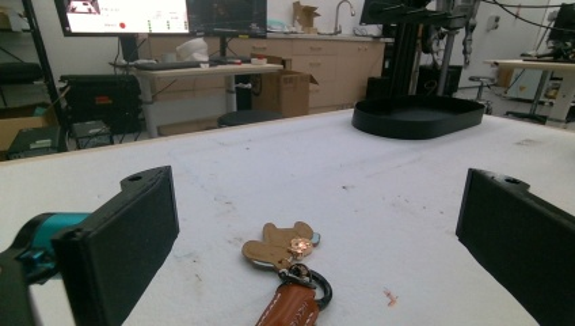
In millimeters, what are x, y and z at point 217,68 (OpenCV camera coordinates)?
(-376, -513, 1610)

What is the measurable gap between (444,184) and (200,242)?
0.812 feet

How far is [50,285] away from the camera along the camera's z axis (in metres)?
0.162

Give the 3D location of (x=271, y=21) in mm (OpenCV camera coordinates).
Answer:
(-130, -1290, 2677)

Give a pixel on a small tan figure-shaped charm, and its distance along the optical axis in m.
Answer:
[278,246], 0.196 m

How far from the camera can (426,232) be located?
22.2 cm

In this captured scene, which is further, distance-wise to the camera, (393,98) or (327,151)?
(393,98)

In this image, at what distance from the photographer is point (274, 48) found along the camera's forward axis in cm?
257.7

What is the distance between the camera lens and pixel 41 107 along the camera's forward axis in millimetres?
2284

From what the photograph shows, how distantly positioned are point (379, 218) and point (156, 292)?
170mm

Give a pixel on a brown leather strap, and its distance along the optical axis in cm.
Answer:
[290,307], 14.2 cm

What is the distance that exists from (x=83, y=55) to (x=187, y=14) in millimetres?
1399

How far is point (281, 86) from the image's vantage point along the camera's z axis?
2308mm

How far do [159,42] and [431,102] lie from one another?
169.2 centimetres

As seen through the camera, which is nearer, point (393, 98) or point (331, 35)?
point (393, 98)

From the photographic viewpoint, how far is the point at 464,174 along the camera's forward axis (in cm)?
33.1

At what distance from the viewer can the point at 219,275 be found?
0.578 ft

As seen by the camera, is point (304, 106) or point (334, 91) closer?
point (304, 106)

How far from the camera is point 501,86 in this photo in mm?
3674
